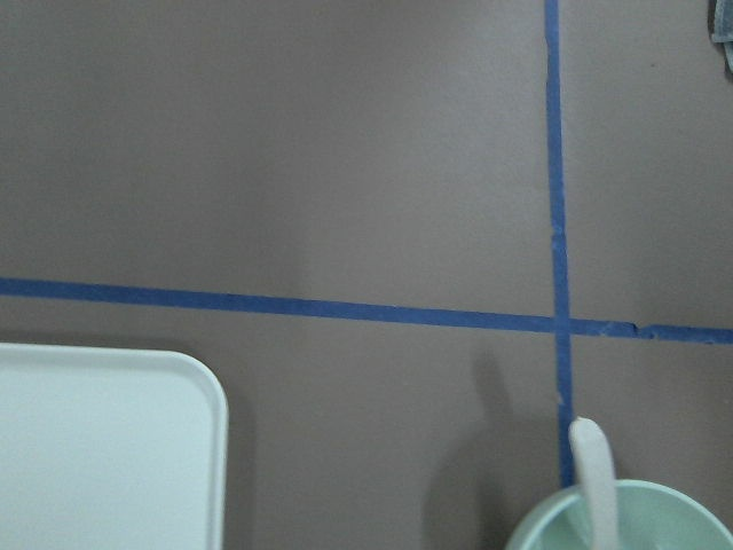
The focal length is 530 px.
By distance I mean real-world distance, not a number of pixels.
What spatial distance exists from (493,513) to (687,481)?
12.4 centimetres

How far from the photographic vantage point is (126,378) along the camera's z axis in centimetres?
29.9

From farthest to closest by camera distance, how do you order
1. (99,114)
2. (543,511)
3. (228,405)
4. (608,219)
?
(608,219)
(99,114)
(228,405)
(543,511)

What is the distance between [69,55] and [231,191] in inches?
5.27

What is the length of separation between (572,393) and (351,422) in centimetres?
13.6

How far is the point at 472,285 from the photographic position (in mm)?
330

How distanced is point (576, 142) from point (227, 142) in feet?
0.746

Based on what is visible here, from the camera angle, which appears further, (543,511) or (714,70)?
(714,70)

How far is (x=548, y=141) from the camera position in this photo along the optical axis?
1.156 ft

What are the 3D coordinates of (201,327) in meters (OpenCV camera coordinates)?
(-0.097, 0.029, 0.310)

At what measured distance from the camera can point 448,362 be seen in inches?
12.63

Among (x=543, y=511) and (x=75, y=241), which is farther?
(x=75, y=241)

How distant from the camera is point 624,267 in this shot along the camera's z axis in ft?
1.124

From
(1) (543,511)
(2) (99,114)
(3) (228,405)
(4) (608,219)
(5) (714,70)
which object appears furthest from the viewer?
(5) (714,70)

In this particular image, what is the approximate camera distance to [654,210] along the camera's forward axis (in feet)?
1.153

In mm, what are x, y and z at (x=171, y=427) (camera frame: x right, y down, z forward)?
(-109, 84, 297)

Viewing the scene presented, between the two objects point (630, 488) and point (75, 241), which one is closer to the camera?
point (630, 488)

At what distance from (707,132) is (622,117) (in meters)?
0.062

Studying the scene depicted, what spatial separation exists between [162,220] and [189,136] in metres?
0.055

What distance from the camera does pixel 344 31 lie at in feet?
1.153

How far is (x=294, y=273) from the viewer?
1.054ft

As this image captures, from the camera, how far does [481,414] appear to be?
0.318 metres

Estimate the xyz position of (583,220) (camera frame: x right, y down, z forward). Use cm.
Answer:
(14.0, -3.7, 34.5)
